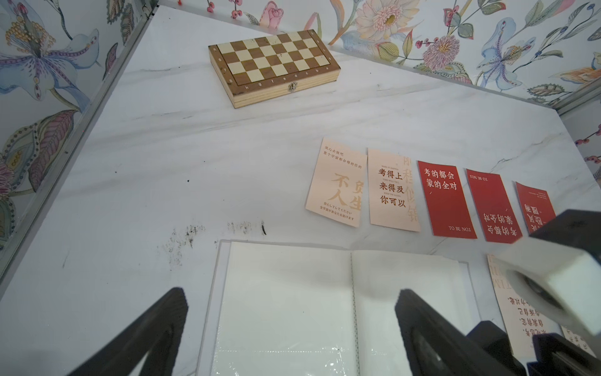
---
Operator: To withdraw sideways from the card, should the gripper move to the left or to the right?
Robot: left
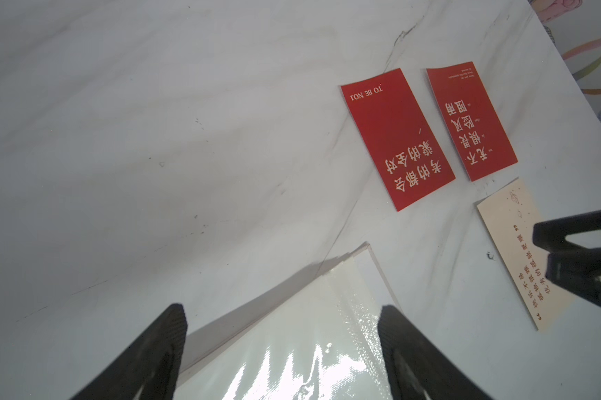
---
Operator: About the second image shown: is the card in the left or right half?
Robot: right
